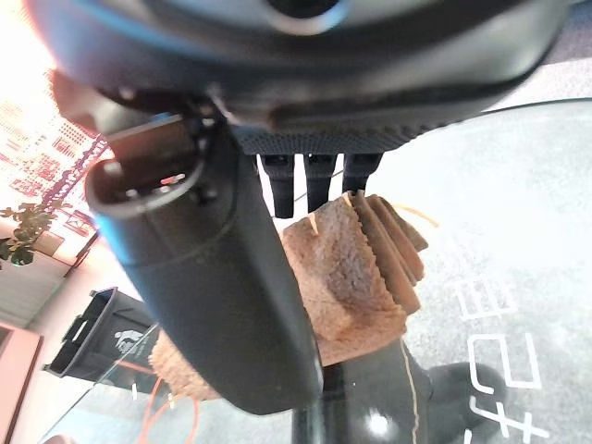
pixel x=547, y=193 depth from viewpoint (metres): 0.149
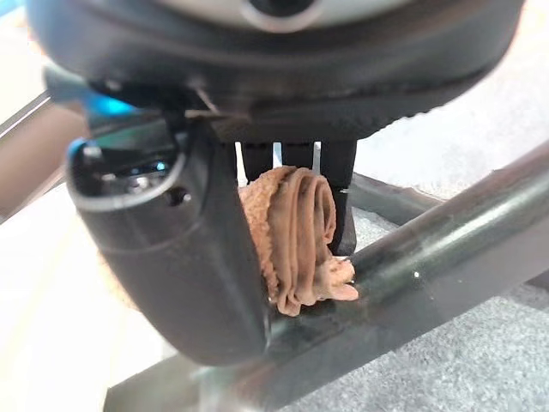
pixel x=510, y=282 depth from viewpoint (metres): 0.145
